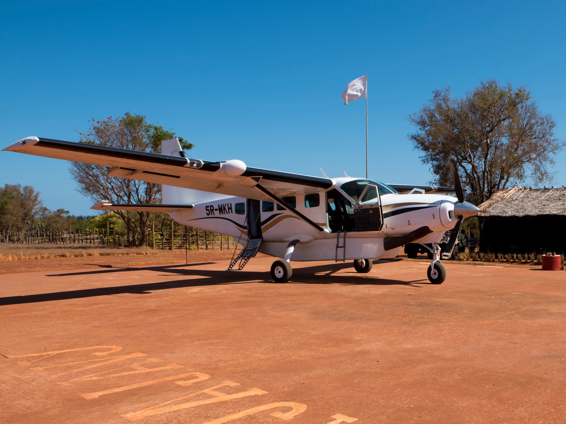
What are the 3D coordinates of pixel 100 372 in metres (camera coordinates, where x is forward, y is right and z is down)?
(4.37, -1.88, 1.65)

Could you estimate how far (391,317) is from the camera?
7070 millimetres

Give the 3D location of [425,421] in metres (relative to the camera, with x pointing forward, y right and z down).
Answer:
(3.08, 1.03, 1.53)

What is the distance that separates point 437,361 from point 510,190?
21003 mm

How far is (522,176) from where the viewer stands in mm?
28359

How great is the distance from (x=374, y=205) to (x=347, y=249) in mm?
1509

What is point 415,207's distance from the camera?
1120 cm

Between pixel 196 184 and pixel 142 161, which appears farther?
pixel 196 184

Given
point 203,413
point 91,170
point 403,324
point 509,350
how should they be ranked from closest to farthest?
point 203,413 → point 509,350 → point 403,324 → point 91,170

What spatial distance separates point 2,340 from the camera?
5816mm

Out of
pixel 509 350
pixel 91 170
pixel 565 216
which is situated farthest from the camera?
pixel 91 170

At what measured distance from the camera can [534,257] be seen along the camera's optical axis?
18.3 meters

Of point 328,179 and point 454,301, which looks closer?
point 454,301

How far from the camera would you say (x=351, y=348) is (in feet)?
17.0

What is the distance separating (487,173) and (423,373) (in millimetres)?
27866

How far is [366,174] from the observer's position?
23125 mm

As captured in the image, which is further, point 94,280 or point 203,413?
point 94,280

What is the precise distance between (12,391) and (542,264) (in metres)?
18.0

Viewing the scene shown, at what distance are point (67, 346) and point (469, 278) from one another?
36.5ft

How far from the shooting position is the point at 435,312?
7.40 meters

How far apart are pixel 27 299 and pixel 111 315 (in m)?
3.46

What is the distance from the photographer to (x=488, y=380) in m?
3.94

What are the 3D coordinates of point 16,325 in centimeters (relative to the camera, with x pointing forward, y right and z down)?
(681, -428, 183)
